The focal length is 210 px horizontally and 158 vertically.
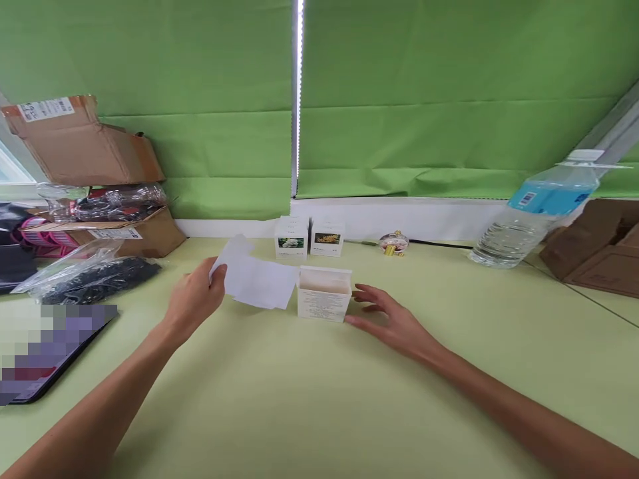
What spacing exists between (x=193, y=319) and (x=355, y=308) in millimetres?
281

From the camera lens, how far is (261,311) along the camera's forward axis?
36.4 cm

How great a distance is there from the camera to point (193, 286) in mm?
258

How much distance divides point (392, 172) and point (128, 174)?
2.205 feet

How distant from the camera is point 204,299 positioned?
26.0 cm

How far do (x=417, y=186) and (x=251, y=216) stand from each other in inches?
19.69

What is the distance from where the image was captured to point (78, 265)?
348 mm

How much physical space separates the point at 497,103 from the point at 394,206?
0.337m

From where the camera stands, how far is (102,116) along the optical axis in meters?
0.417

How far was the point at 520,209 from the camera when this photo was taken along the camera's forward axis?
0.482 m

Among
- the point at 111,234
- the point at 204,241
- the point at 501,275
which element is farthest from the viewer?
the point at 204,241

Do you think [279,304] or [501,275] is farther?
[501,275]

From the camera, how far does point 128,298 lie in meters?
0.376

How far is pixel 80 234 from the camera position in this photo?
443 mm

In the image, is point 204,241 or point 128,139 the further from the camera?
point 204,241

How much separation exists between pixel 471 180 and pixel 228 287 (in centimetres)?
75.2

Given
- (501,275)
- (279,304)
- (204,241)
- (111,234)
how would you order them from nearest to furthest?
(279,304) < (111,234) < (501,275) < (204,241)

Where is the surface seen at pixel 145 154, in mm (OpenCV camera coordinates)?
(-425, -276, 435)

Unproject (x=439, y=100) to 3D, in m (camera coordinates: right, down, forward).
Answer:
(0.253, -0.398, 0.493)

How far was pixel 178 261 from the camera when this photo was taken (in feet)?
1.597

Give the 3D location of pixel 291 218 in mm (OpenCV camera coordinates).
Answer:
(-80, -77, 558)

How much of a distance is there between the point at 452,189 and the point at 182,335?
2.628 feet

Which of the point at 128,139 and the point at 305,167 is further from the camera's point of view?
the point at 305,167
